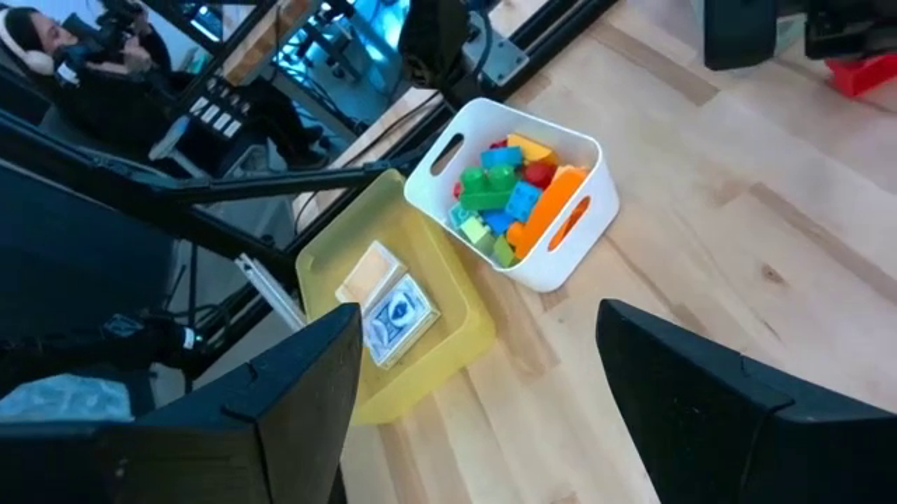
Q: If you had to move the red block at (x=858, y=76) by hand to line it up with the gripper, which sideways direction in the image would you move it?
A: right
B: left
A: B
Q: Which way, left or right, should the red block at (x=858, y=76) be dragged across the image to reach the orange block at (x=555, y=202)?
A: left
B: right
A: A
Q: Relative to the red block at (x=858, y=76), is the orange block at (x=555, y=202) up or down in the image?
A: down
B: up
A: A
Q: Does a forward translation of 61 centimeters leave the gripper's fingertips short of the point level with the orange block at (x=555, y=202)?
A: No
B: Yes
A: A
